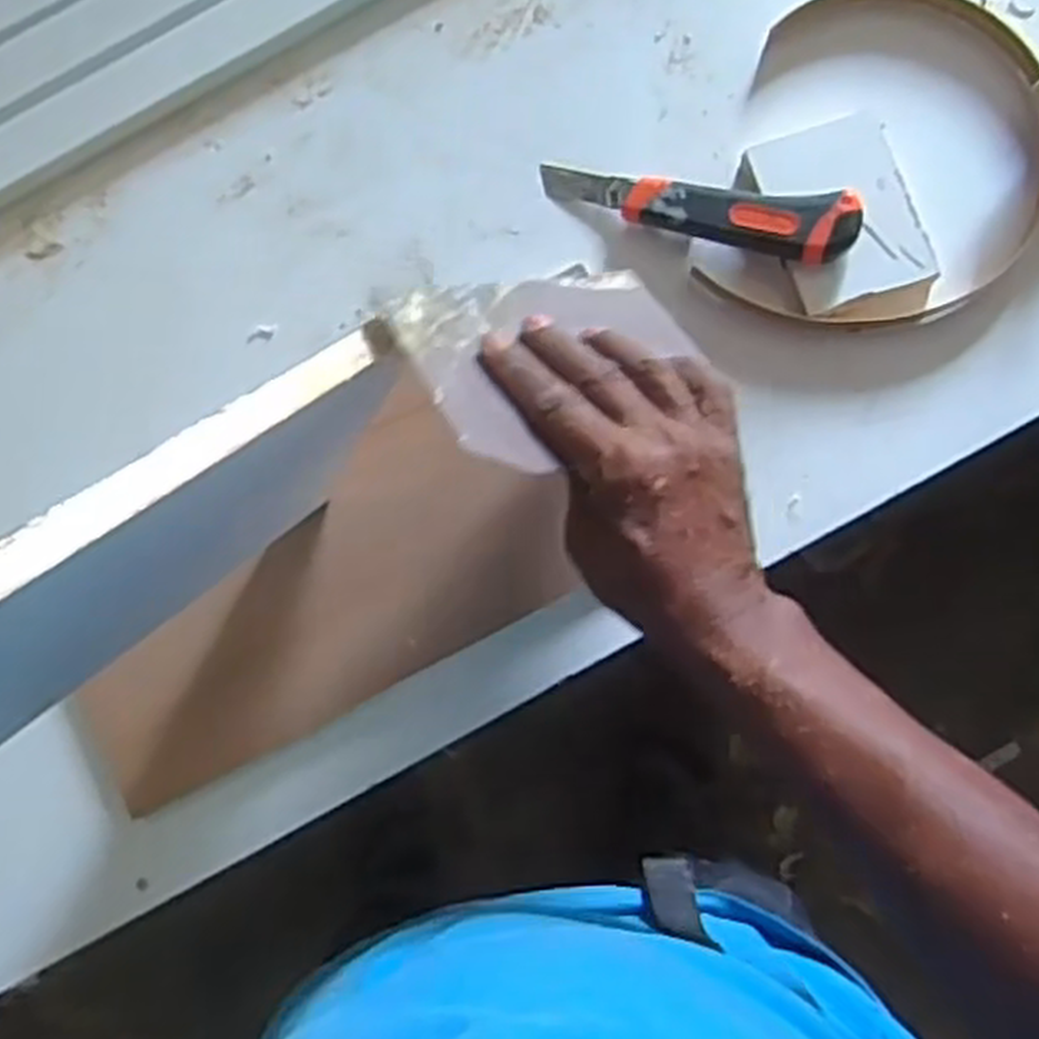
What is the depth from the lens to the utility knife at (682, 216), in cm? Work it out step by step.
Edges: (543, 192), (863, 222)
Actual size across the view ≈ 18.8 cm
Apparent size = √((863 − 543)² + (222 − 192)²) = 321 px
Focal length ≈ 1090 px
Depth = focal length × actual size / apparent size = 1090 × 18.8 / 321 = 63.8 cm
